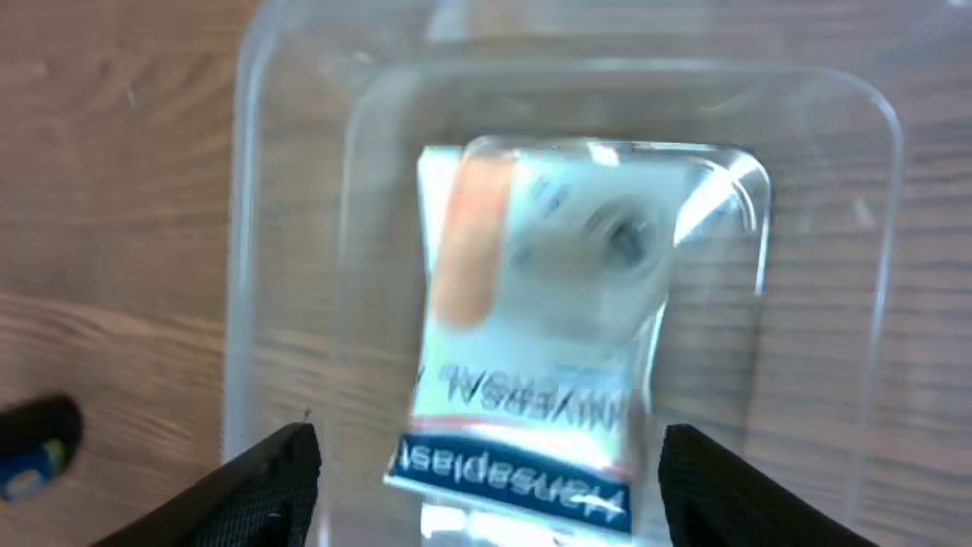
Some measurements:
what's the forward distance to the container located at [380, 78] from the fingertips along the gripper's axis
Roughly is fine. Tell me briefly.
Roughly 5 in ahead of the tips.
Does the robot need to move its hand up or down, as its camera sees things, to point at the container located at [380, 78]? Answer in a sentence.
Shift up, then it points at the container located at [380, 78].
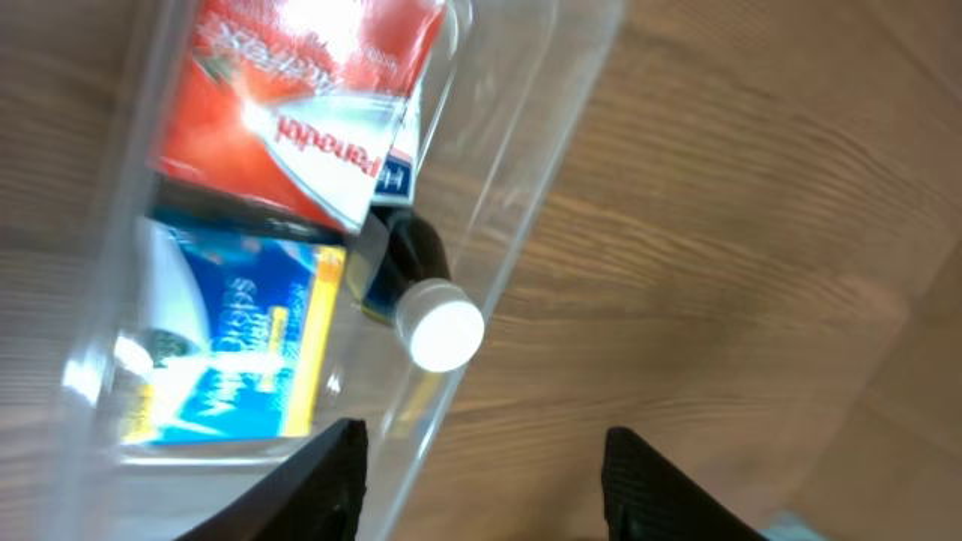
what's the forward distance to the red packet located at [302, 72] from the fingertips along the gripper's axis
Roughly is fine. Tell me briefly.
Roughly 4 in ahead of the tips.
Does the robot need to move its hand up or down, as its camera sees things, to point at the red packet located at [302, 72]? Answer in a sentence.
Shift up, then it points at the red packet located at [302, 72].
